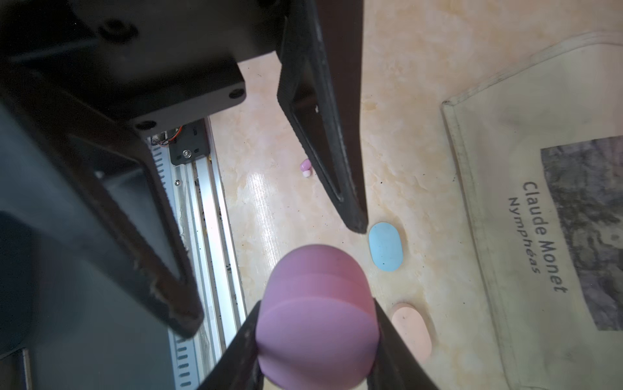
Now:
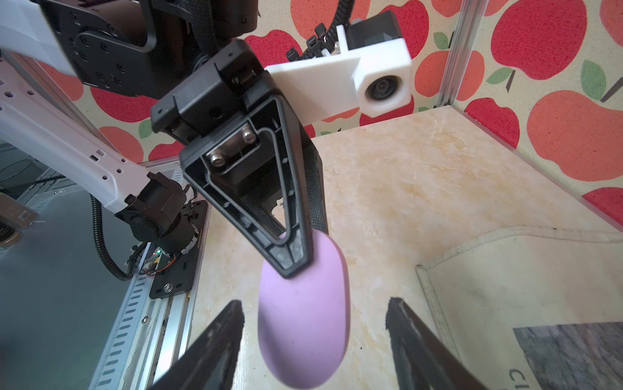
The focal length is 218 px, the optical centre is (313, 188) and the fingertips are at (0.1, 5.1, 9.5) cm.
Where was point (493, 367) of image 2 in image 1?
[507, 182]
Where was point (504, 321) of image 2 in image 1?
[534, 143]
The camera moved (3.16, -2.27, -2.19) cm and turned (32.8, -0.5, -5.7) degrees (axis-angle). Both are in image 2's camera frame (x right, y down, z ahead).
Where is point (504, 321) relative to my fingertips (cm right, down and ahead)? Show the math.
Match in image 1: (534, 143)
Lens distortion: small
Corrected for the turn = (534, 143) rotated by (-32.8, 0.5, 5.7) degrees = (553, 298)
Shift in x = 553 - 504 = 49 px
Pixels from centre = 553 - 313 = 240 px
Depth = (focal length * move right - pixels from centre * move ahead) / shift = (218 * 3.16 - 240 * (-2.19)) / 49 = (688.88 - (-525.6)) / 49 = 1214.48 / 49 = 24.8 cm
Right of the camera ~ 21.8 cm
Down from the camera ~ 14.1 cm
Offset = (right, down, depth) - fingertips = (21.8, 14.1, 24.8) - (0.1, 5.1, 9.5) = (21.7, 9.0, 15.3) cm
If I closed now, would that point be between the fingertips? no
